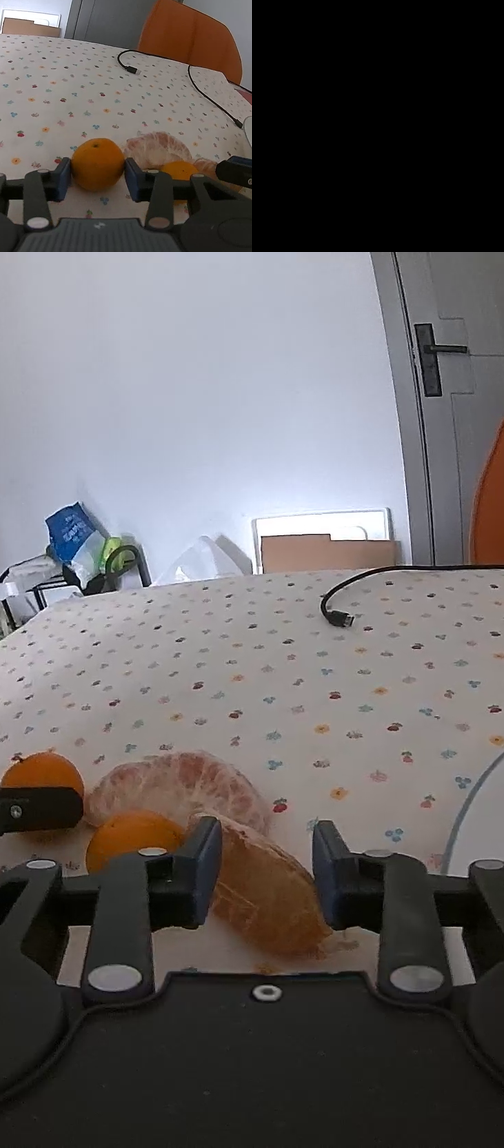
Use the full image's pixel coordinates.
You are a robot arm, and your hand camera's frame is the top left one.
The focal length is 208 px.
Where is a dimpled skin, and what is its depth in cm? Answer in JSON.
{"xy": [97, 164], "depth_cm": 13.7}
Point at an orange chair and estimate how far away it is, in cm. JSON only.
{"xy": [189, 38], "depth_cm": 66.8}
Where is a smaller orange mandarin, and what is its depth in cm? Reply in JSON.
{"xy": [180, 171], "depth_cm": 15.9}
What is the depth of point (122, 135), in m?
0.22
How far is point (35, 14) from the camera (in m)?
1.38
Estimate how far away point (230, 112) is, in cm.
34.8
